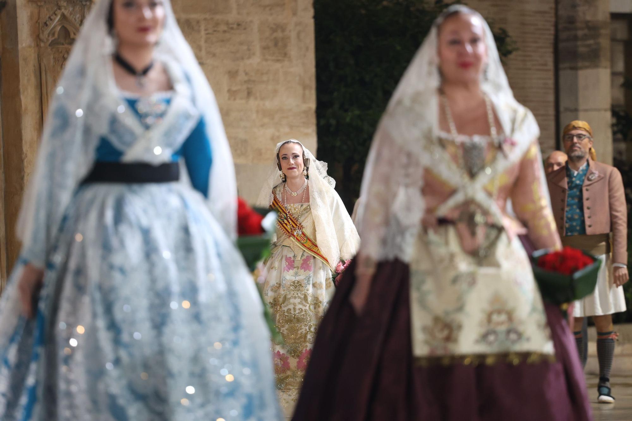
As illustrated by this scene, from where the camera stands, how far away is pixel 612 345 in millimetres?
12227

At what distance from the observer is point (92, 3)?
12.0 meters

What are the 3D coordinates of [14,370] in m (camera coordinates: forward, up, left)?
(5.76, -0.56, 1.05)

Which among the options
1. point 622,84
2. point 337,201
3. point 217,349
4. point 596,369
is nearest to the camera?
point 217,349

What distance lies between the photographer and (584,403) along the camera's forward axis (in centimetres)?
595

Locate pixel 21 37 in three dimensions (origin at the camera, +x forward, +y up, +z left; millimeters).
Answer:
(11851, 1238, 2103)

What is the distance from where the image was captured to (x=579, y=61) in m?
18.6

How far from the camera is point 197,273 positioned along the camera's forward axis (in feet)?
18.8

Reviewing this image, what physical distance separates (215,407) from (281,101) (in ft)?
26.7

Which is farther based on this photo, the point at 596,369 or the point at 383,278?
the point at 596,369

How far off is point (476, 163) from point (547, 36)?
13.9 m

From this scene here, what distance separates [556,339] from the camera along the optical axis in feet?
19.7

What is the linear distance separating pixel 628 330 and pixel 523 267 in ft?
31.8

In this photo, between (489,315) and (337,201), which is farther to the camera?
(337,201)

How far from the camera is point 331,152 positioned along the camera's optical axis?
1756cm

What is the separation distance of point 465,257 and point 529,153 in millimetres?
536

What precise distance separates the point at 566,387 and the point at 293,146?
589 centimetres

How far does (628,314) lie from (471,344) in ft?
36.7

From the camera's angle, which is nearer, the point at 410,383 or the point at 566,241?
the point at 410,383

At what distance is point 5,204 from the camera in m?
12.7

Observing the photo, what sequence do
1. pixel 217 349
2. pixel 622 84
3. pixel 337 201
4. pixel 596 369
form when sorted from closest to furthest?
pixel 217 349, pixel 337 201, pixel 596 369, pixel 622 84

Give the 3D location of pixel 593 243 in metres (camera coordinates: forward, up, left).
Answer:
(12.15, -0.24, -2.03)

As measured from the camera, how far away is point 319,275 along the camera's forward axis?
11.4 meters
